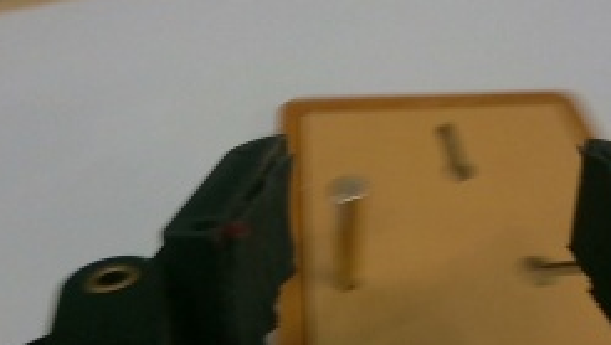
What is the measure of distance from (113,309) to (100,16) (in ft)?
0.894

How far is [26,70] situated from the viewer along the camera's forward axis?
0.272 metres

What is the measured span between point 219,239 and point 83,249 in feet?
0.462

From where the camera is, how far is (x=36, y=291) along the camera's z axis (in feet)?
0.612

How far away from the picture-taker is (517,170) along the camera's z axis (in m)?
0.181

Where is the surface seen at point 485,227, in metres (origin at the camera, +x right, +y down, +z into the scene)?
(0.057, 0.017, 0.166)

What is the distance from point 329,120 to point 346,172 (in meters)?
0.028

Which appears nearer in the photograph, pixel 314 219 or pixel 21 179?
pixel 314 219

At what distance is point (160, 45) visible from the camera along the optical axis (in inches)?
11.15

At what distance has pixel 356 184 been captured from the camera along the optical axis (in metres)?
0.128

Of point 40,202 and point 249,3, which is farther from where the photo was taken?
point 249,3

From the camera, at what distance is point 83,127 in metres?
0.241

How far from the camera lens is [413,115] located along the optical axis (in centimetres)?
20.4

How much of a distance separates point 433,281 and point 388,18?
183 mm

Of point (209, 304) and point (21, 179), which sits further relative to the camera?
point (21, 179)

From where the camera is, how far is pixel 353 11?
301mm

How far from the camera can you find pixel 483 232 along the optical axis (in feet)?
0.539

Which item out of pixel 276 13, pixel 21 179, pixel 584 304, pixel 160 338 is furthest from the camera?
pixel 276 13

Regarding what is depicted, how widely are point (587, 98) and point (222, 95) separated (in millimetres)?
171

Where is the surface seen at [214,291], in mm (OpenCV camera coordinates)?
(-12, 16, 74)

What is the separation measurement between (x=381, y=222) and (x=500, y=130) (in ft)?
0.211

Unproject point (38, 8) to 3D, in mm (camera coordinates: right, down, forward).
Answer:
(-142, -89, 312)

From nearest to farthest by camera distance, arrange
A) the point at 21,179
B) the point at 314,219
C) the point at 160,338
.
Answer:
the point at 160,338 → the point at 314,219 → the point at 21,179
